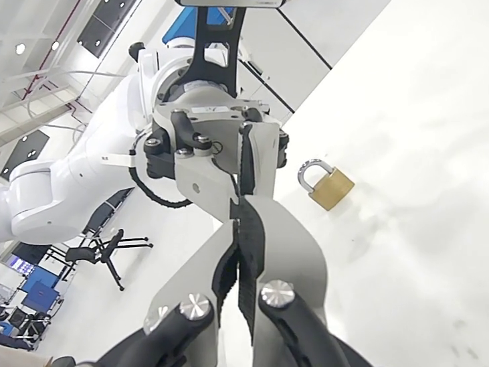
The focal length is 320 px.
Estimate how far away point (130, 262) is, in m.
3.964
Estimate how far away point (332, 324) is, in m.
0.286
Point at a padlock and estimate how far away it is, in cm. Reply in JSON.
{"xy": [328, 183], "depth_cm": 36.8}
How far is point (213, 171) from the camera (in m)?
0.166
